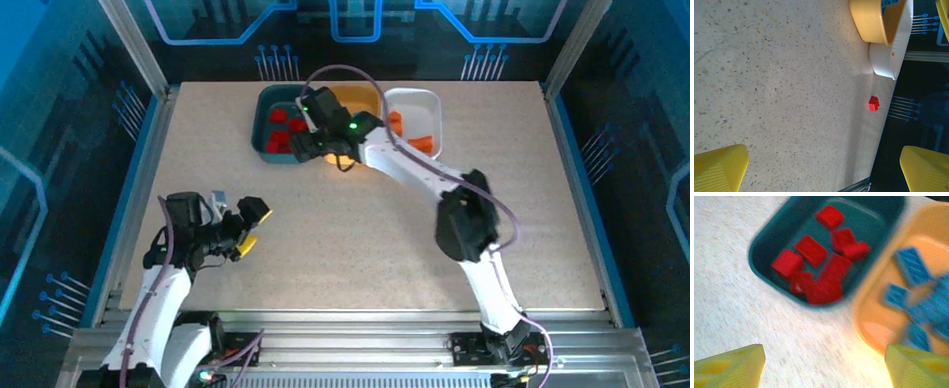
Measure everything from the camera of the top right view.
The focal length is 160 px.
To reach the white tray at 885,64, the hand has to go right.
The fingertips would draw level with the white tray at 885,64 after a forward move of 13 in.
